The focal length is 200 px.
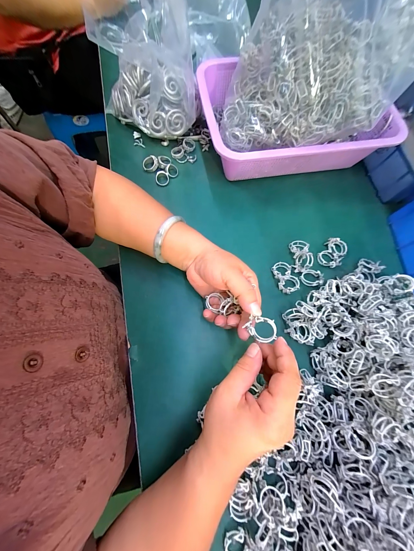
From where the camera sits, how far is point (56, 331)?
16.6 cm

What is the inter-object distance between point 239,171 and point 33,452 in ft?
1.287

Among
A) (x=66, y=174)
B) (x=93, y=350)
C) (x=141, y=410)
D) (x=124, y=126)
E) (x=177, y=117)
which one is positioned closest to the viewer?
(x=93, y=350)

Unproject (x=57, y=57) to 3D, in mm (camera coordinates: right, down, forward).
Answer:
(-436, -630, 556)

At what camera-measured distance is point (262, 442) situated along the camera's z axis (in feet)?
0.524

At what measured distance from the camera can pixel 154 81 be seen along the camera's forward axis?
12.70 inches

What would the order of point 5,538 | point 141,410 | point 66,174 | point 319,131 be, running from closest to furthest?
point 5,538 < point 66,174 < point 141,410 < point 319,131

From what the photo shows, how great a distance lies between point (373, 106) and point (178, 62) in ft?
0.959

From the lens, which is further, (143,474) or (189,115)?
(189,115)

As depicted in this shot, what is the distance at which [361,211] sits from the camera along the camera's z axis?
0.377 m

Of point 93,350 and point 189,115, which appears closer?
point 93,350

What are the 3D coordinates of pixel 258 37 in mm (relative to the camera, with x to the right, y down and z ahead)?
(69, -337, 291)

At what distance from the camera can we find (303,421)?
9.84 inches

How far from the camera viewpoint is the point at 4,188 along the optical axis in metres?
0.158

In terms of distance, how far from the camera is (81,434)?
15.4 cm

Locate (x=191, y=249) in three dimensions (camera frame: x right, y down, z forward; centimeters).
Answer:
(-2.2, -3.2, 25.1)

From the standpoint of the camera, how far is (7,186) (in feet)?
0.526

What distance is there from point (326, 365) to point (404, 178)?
32.3 centimetres

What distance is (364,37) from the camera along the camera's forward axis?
0.935 feet

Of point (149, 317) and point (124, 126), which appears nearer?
point (149, 317)

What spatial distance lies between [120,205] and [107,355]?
0.628 feet

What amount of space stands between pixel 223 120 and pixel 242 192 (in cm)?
11.4

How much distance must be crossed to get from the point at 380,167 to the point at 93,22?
47.8cm
